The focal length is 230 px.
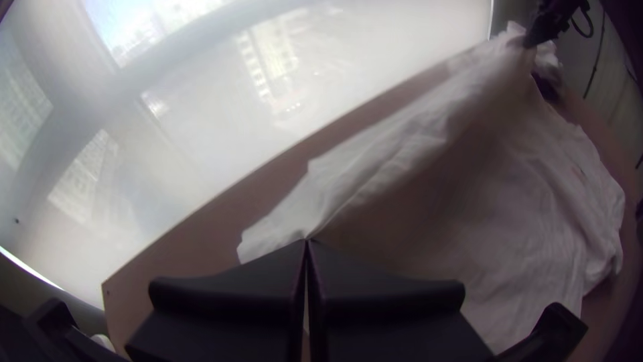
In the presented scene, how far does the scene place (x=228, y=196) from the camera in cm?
30.4

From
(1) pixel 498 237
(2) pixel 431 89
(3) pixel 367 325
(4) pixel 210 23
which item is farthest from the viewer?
(2) pixel 431 89

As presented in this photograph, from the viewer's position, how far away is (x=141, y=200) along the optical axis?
0.370 meters

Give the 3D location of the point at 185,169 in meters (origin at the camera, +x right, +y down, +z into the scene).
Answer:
(-0.219, -0.029, 0.381)

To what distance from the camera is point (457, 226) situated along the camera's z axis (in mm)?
212

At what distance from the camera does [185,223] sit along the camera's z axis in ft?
0.975

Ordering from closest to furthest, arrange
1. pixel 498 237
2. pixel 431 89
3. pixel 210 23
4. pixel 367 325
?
pixel 367 325, pixel 498 237, pixel 210 23, pixel 431 89

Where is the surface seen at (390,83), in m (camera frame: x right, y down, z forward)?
(0.153, -0.183, 0.366)

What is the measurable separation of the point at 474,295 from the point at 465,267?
0.107 feet

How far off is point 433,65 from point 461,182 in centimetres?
29.2

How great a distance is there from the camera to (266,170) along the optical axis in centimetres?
31.3

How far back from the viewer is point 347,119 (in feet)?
1.086

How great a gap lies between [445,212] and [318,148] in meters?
0.184

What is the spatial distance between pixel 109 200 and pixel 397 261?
48.8 cm

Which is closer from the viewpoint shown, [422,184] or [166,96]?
[422,184]

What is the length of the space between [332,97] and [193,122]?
243 millimetres

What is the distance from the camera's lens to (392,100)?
337 millimetres

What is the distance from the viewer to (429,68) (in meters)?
0.375

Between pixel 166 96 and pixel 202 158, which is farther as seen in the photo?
pixel 202 158

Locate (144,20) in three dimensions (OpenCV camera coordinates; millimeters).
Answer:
(-228, -234, 202)

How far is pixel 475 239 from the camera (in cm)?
19.7

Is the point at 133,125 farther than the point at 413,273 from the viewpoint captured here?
Yes

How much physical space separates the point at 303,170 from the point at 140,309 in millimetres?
311
